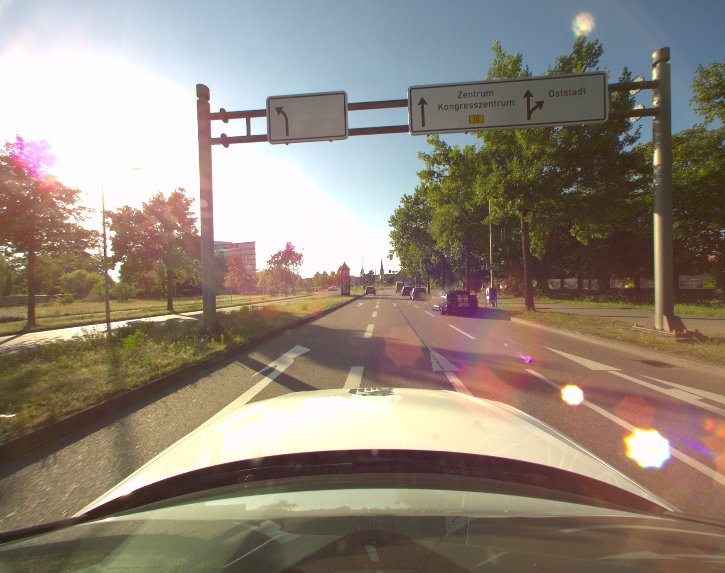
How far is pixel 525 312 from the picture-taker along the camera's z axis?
40.8 feet

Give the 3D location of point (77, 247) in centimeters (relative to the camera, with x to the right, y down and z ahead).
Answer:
(-1702, -215, 1588)

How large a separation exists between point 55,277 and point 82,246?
263 feet

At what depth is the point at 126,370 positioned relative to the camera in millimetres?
4446

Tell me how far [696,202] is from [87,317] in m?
36.7

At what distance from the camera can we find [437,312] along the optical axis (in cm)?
1567

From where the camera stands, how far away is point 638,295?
16186mm

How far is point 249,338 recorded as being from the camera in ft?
24.0

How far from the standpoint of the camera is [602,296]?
18.1 metres

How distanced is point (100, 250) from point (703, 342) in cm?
2751

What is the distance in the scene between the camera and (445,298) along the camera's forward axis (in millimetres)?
13363

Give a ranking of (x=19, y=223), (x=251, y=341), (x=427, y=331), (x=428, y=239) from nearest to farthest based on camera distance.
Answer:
(x=251, y=341) < (x=427, y=331) < (x=19, y=223) < (x=428, y=239)

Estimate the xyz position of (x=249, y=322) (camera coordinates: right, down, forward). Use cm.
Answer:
(-459, 143, 1058)

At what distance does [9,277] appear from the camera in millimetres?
63645

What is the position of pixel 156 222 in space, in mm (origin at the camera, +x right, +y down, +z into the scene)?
(-17164, -4979, 22016)

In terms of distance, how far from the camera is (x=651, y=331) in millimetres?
7151

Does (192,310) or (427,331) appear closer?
(427,331)

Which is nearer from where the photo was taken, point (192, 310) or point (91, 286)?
point (192, 310)

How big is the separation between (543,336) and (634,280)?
55.2 ft

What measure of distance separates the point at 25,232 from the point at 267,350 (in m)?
16.8

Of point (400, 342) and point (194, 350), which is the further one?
point (400, 342)

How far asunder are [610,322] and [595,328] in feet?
5.63

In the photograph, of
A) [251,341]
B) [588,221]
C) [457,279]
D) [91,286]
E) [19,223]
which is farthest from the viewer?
[91,286]
